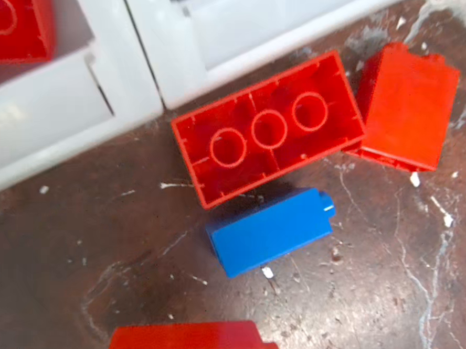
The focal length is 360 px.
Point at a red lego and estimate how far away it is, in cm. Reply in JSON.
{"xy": [272, 128], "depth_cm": 13.1}
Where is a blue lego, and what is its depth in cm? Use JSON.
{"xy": [251, 239], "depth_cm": 11.7}
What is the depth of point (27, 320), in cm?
14.4
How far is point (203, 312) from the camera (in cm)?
14.7
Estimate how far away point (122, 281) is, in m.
0.146
